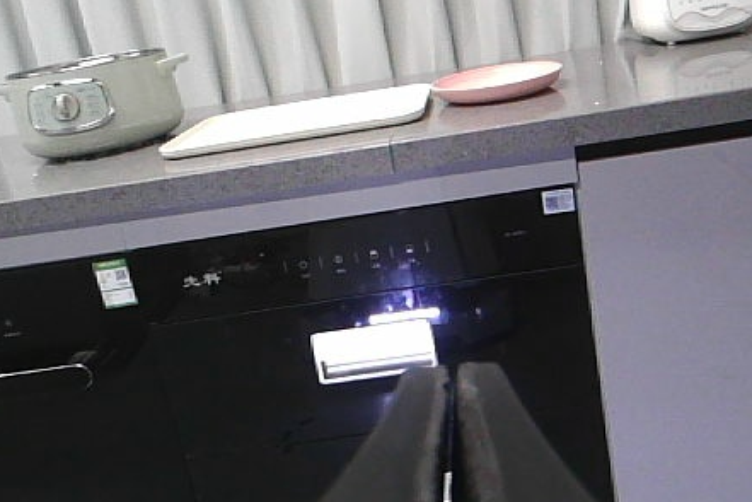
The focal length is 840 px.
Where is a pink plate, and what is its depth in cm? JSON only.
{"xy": [485, 84], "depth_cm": 125.8}
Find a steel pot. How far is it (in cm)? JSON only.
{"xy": [96, 105], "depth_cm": 130.4}
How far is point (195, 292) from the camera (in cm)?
111.6
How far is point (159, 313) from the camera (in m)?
1.125
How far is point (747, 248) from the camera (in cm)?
109.8
